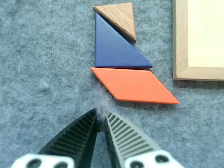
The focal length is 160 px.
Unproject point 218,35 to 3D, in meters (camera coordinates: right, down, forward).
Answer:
(0.087, -0.040, 0.133)

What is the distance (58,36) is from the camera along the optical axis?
0.143m

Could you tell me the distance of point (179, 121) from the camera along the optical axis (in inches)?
5.11

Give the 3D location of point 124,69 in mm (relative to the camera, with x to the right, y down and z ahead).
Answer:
(9, -11, 128)

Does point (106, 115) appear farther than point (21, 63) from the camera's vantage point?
No

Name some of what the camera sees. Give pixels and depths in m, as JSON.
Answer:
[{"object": "orange parallelogram", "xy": [134, 86], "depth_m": 0.125}, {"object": "grey tabletop", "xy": [39, 69], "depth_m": 0.140}, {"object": "dark blue triangle", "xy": [113, 48], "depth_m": 0.131}, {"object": "tray", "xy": [180, 37], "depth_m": 0.130}, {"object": "wood-coloured triangle", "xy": [120, 16], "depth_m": 0.133}]

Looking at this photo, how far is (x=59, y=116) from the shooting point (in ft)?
0.441

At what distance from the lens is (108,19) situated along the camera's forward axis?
134mm

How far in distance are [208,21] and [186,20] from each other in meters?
0.021

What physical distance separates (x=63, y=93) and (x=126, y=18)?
0.267 ft

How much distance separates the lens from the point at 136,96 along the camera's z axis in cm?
12.4

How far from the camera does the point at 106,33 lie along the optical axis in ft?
0.434

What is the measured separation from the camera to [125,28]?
13.2cm

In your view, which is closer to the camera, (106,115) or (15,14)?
(106,115)

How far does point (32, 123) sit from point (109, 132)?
0.235ft

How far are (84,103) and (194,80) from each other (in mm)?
92

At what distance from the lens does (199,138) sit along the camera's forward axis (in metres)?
0.127
